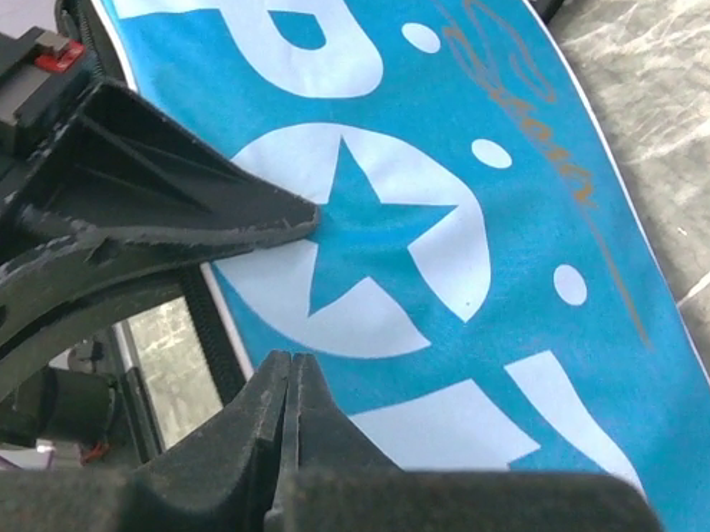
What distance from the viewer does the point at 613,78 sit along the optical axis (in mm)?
349

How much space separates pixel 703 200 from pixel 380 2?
17.5cm

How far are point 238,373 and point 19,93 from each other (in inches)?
3.48

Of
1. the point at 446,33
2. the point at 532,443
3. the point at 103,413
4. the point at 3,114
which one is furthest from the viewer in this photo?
the point at 103,413

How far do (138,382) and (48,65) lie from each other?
1.404 ft

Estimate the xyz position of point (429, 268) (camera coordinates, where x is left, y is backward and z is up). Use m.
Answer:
(-0.025, -0.212, -0.001)

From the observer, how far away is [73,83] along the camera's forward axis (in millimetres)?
166

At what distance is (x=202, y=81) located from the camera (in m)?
0.21

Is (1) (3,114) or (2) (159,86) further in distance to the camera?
(2) (159,86)

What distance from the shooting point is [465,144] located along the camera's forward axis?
0.848 feet

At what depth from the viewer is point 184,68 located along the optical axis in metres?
0.21

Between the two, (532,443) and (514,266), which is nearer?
(532,443)

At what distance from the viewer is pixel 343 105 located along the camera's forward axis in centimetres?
23.8

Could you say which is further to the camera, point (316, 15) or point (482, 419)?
point (316, 15)

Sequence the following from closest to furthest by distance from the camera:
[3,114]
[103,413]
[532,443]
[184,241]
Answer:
[3,114], [184,241], [532,443], [103,413]

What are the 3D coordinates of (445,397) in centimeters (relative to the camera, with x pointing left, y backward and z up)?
(-2.6, -18.5, -3.9)

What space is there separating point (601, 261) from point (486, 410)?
0.325ft

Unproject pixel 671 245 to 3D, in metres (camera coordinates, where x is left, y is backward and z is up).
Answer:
(-0.149, -0.303, 0.009)

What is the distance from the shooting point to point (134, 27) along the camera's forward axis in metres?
0.21

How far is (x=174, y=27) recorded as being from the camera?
0.22 metres

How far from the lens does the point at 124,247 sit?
0.15 meters

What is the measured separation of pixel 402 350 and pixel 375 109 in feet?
0.34

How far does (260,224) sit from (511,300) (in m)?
0.09
